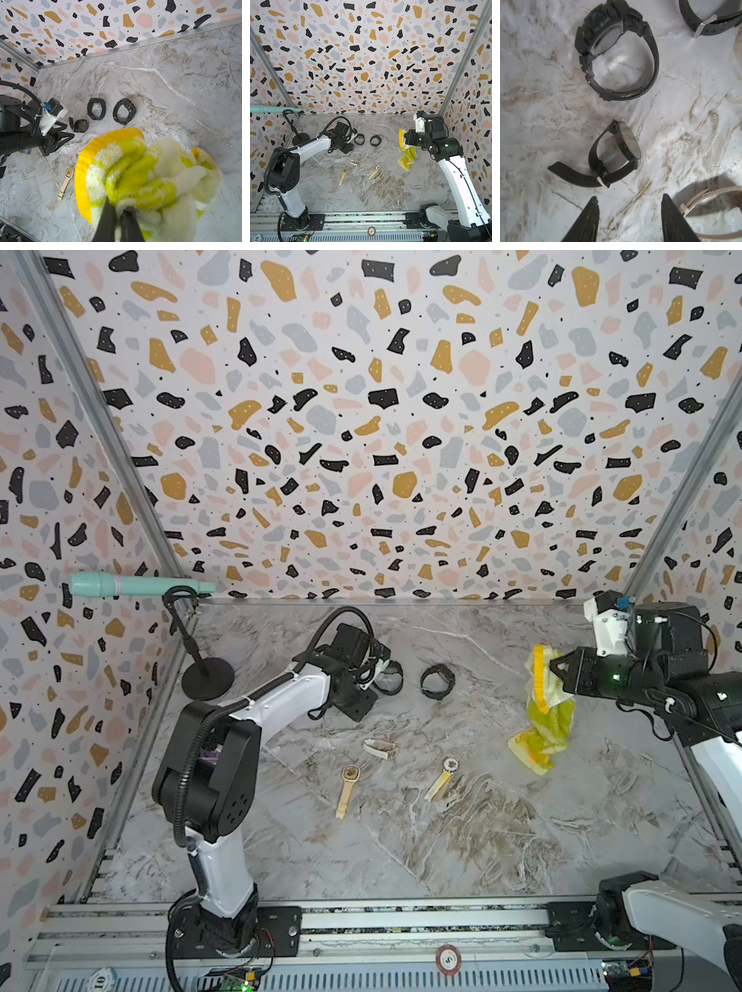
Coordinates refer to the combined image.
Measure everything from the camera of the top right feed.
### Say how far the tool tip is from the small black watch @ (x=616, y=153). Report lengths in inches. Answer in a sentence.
The straight-line distance between the gripper tips and the small black watch @ (x=616, y=153) is 2.7 inches.

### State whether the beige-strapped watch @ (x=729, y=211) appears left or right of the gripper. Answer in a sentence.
To line up with the beige-strapped watch @ (x=729, y=211), the gripper must shift right.

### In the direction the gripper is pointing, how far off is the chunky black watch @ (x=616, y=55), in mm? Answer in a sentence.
Measured along the approach axis, the fingertips are short of the chunky black watch @ (x=616, y=55) by 111 millimeters.

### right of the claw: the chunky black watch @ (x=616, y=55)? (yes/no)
no

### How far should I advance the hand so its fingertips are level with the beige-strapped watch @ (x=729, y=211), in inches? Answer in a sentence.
Only counting the approach direction, the beige-strapped watch @ (x=729, y=211) is forward of the fingertip plane by 1.1 inches.

